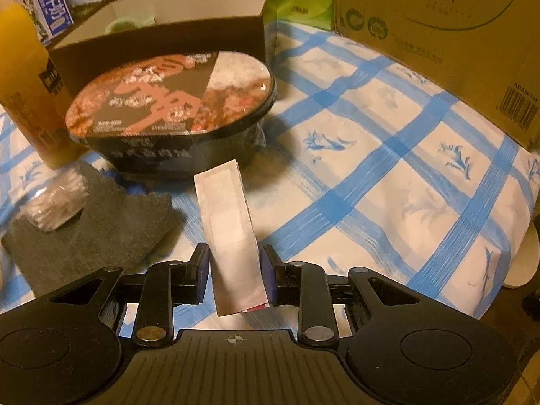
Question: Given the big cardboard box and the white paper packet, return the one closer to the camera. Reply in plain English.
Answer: It looks like the white paper packet is nearer.

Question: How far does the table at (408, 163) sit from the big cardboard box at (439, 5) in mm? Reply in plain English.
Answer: That's roughly 235 millimetres.

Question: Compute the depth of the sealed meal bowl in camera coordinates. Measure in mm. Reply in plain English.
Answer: Somewhere near 220 millimetres.

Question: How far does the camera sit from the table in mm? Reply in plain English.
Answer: Somewhere near 263 millimetres.

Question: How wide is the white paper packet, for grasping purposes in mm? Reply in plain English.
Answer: I'd put it at 27 millimetres.

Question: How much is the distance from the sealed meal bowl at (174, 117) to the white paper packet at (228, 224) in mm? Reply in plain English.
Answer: Looks like 108 millimetres.

